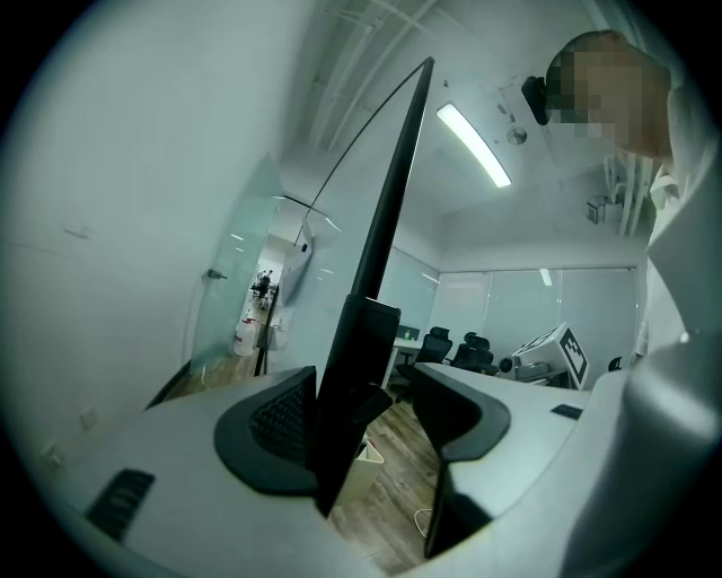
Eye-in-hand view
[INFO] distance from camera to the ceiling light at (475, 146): 115.1 centimeters
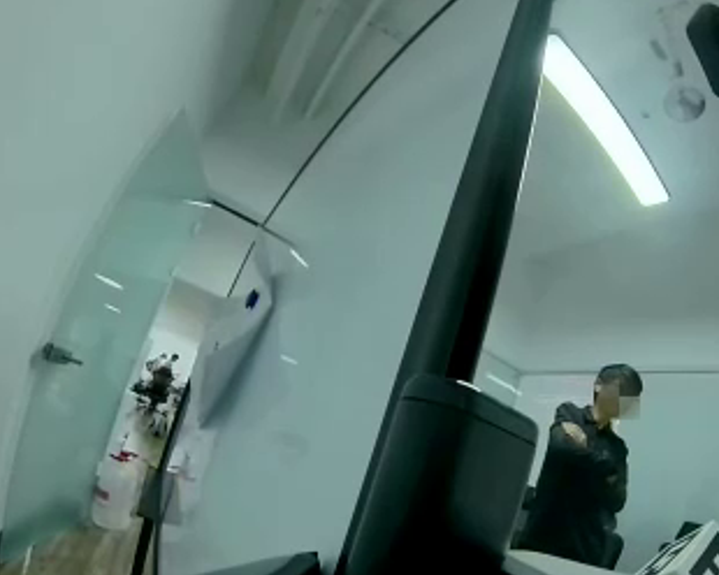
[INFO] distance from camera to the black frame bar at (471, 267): 11.7 centimeters
